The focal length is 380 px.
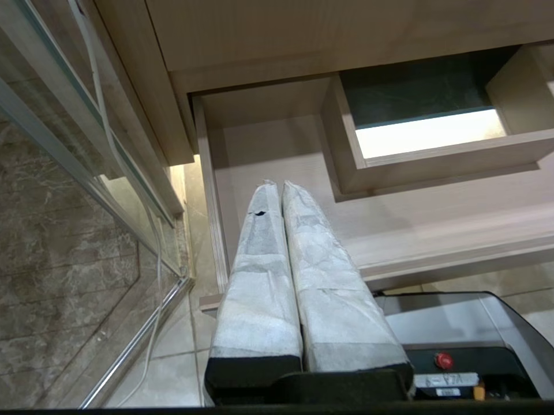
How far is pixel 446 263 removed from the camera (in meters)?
0.499

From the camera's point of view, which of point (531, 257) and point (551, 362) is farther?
point (551, 362)

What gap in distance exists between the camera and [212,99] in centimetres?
67.7

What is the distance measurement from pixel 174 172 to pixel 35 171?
45.4 cm

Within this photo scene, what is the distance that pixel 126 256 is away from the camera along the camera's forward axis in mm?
908

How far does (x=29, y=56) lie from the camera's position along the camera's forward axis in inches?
11.97

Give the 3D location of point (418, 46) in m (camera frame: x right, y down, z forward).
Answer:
(0.227, -0.263, 0.630)

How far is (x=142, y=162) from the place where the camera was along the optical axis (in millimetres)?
649

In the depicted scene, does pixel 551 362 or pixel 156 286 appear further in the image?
pixel 156 286

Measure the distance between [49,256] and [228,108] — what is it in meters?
0.601

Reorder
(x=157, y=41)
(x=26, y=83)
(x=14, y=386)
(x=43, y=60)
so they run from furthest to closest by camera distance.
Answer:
(x=14, y=386) > (x=157, y=41) > (x=43, y=60) > (x=26, y=83)

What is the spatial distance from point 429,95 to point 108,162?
74.6 cm

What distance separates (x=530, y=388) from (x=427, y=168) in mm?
414

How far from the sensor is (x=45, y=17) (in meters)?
0.340

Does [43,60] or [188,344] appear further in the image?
[188,344]

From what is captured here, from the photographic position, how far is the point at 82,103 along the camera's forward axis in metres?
0.405

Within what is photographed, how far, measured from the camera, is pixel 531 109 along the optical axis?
76.2 centimetres

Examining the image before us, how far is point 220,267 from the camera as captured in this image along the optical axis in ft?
1.808

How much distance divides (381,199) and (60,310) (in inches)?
30.47

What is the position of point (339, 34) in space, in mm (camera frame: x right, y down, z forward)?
(88, -255, 557)

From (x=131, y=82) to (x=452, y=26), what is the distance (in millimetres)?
500

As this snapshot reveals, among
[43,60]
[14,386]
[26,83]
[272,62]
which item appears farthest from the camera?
[14,386]

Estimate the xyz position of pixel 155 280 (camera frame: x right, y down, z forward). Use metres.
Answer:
(-0.307, 0.184, 0.892)
